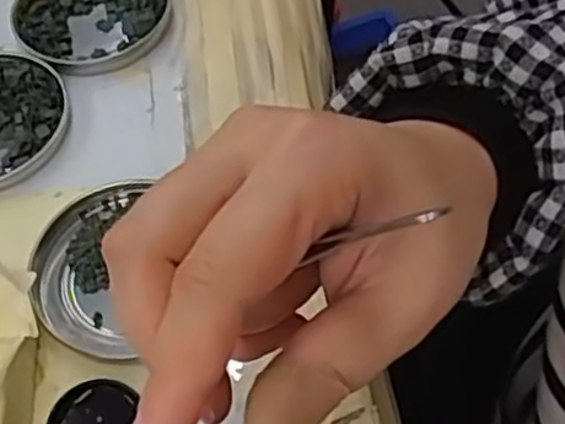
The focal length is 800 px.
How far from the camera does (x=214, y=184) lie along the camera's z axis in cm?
19.1

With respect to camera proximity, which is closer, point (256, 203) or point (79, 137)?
point (256, 203)

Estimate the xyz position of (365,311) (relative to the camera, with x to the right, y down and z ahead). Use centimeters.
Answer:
(2.0, 2.4, 19.7)

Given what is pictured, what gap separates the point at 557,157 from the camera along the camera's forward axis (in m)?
0.251

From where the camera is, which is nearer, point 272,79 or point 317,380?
point 317,380

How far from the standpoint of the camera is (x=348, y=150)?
0.621ft

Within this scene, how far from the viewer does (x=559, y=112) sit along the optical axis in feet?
0.814

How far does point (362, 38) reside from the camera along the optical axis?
131.5 cm

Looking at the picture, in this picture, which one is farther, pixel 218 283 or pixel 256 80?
pixel 256 80

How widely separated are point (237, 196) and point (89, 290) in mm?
149

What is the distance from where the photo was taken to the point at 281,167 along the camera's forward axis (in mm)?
184

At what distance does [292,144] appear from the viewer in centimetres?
18.5

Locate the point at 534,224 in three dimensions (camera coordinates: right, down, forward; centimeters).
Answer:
(7.9, 0.4, 25.8)

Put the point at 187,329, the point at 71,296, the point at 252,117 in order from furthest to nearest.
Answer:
the point at 71,296, the point at 252,117, the point at 187,329

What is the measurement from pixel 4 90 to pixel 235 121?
207 millimetres

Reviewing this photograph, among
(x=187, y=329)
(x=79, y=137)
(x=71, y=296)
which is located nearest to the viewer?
(x=187, y=329)

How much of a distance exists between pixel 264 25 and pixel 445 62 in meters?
0.146

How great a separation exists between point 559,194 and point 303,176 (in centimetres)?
10.8

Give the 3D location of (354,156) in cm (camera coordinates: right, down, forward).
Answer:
(1.7, -1.3, 19.0)

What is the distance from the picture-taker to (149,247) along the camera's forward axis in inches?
7.26

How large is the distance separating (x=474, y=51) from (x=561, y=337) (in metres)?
0.107

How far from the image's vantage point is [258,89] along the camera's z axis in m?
0.376
